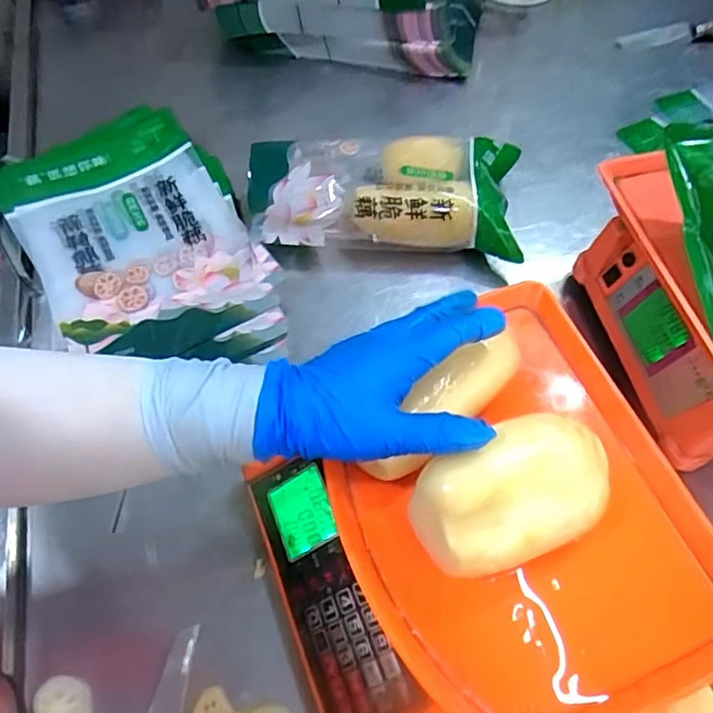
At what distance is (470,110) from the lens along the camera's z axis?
0.948 meters

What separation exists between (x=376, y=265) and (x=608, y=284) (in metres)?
0.234

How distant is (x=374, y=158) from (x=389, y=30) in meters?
0.224

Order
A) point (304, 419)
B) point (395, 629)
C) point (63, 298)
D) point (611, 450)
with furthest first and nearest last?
point (63, 298), point (611, 450), point (395, 629), point (304, 419)

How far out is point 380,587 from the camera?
365mm

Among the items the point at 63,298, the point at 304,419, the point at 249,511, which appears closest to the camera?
the point at 304,419

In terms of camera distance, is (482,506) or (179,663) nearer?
(482,506)

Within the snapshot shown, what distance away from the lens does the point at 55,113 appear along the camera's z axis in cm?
111.1

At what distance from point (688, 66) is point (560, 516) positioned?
0.796 meters

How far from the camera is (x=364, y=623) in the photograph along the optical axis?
1.321ft

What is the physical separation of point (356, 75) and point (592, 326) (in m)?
0.477

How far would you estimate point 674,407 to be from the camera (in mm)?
512

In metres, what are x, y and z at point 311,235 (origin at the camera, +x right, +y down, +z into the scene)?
(-0.047, -0.128, 0.615)

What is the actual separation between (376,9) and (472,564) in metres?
0.700

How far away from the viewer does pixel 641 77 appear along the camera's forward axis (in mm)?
808

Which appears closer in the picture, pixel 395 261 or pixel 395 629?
pixel 395 629

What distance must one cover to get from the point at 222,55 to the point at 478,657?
82.8cm

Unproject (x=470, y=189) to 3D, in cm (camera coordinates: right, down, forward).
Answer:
(11.6, -17.0, 59.0)

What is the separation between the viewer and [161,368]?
0.336 metres

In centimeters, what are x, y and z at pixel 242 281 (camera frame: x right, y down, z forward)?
(-11.5, -7.6, 58.8)

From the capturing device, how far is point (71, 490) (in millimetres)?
330

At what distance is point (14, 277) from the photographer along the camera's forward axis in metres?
0.592

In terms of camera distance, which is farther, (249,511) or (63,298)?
(63,298)
